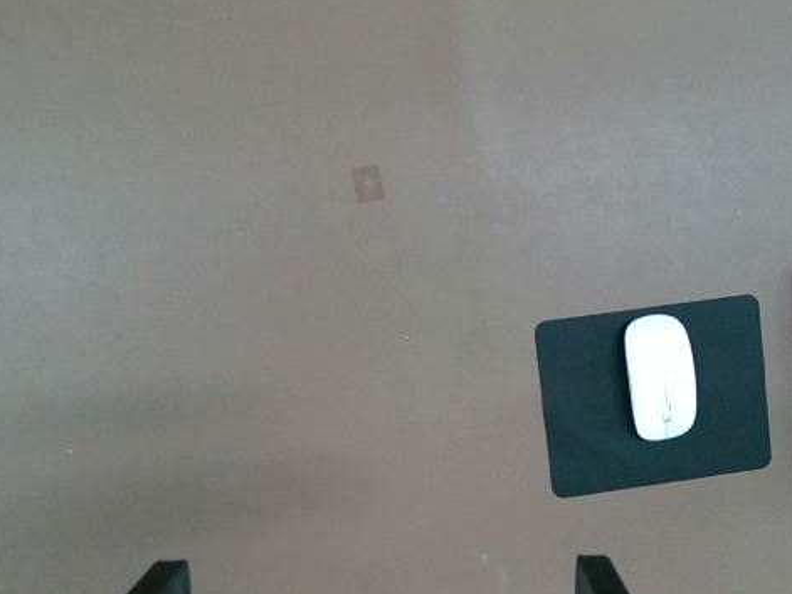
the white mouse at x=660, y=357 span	11.3 cm
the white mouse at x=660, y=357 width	5.8 cm
